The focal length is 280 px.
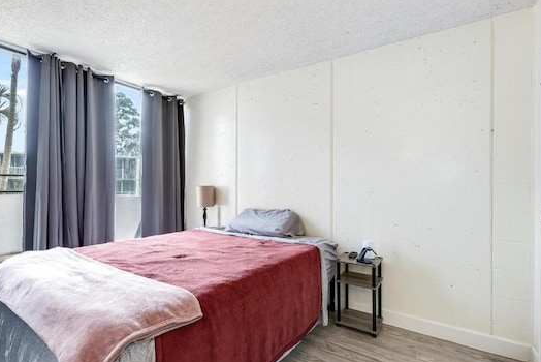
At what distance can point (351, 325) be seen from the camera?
2344mm

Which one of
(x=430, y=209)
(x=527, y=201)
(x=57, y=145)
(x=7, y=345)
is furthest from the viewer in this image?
(x=57, y=145)

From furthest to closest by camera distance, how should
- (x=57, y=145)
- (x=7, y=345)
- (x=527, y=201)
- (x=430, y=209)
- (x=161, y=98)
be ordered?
(x=161, y=98) → (x=57, y=145) → (x=430, y=209) → (x=527, y=201) → (x=7, y=345)

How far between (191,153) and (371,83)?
2.65 meters

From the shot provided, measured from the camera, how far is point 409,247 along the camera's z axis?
239cm

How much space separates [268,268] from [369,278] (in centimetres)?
113

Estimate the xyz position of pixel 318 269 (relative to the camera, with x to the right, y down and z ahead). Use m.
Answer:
(0.40, 0.74, 2.31)

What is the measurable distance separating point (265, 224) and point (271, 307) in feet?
4.08

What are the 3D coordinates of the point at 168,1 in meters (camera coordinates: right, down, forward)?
(-0.70, -1.24, 1.95)

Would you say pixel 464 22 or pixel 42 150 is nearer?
pixel 464 22

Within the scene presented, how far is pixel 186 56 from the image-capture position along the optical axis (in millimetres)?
2805

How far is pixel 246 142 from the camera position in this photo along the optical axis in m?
3.48

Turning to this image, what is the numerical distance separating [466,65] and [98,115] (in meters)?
3.65

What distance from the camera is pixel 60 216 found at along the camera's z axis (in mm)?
2782

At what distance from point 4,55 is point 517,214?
457 centimetres

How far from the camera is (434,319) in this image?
7.42 feet

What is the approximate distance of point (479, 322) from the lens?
2.08 metres

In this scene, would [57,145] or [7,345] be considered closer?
[7,345]

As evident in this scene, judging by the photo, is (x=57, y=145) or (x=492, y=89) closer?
(x=492, y=89)

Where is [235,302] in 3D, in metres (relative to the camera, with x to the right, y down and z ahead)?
(-0.18, 0.63, 1.45)

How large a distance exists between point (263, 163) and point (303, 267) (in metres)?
1.53

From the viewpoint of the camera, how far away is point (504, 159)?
6.65 feet

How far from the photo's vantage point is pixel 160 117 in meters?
3.85
